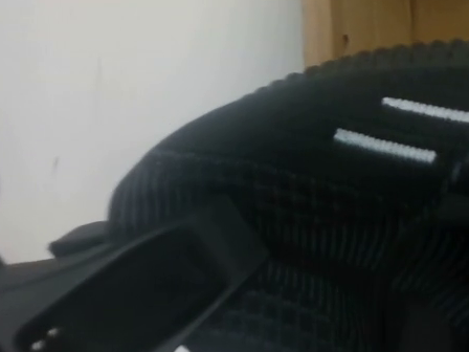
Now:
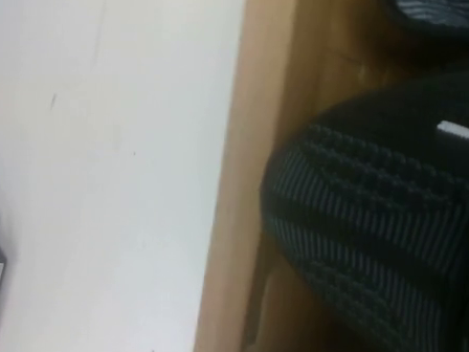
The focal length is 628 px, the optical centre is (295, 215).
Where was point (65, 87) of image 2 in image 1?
[59, 154]
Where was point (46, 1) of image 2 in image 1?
[26, 99]
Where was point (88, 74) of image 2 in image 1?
[82, 134]
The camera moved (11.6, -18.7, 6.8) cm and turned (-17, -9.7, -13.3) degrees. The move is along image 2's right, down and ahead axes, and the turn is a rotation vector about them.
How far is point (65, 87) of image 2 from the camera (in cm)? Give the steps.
In image 1: (59, 154)
Lens distortion: small
Without the rotation = (59, 154) rotated by (17, 9.7, 13.3) degrees = (202, -81)
Parallax in y = -81 - 87 = -168 px
Pixels from centre = -81 - 215 = -296 px
Depth = (focal length × move down - pixels from centre × move ahead) / parallax = (628 × (-18.7) - (-296) × 6.8) / (-168) = (-11743.6 - (-2012.8)) / (-168) = -9730.8 / (-168) = 57.9 cm
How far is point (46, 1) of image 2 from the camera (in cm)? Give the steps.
In image 1: (26, 99)
Lens distortion: small
Without the rotation = (26, 99) rotated by (17, 9.7, 13.3) degrees = (178, -150)
Parallax in y = -150 - 1 = -151 px
Pixels from centre = -150 - 215 = -365 px
Depth = (focal length × move down - pixels from centre × move ahead) / parallax = (628 × (-18.7) - (-365) × 6.8) / (-151) = (-11743.6 - (-2482)) / (-151) = -9261.6 / (-151) = 61.3 cm
